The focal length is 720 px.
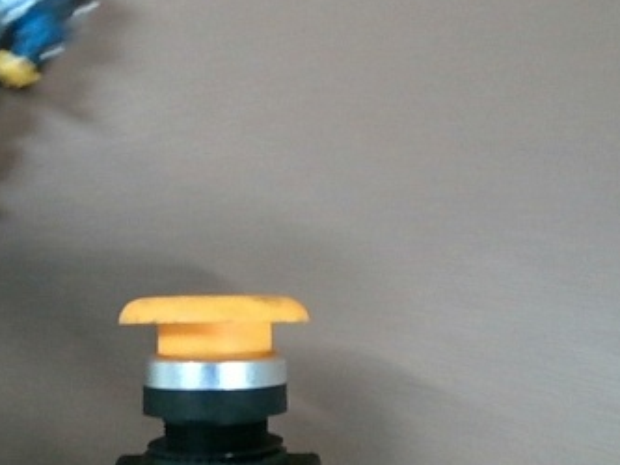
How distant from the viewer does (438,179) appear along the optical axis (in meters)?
0.203

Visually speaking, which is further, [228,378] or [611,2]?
[611,2]

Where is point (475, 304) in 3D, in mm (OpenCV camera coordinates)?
(45, 20, 199)

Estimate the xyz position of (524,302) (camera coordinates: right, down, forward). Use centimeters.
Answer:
(5.8, 1.9, 19.9)

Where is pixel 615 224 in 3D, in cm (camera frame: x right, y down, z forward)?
(8.2, -0.2, 19.9)

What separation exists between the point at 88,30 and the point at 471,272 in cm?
13.3

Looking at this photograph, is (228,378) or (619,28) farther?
(619,28)

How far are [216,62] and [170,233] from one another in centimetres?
5.2

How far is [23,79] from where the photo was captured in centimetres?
19.2

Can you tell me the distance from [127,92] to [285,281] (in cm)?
7.3

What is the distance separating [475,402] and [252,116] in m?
0.101

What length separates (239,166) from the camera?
8.14 inches

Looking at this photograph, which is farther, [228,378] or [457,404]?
[457,404]

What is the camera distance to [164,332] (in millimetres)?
144

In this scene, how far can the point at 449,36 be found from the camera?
0.207 metres

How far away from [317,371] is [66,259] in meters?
0.080

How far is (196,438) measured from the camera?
0.136 meters

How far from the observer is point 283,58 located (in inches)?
8.25

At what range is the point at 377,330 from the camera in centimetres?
20.0

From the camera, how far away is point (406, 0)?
0.686 feet

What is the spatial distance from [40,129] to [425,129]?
113mm
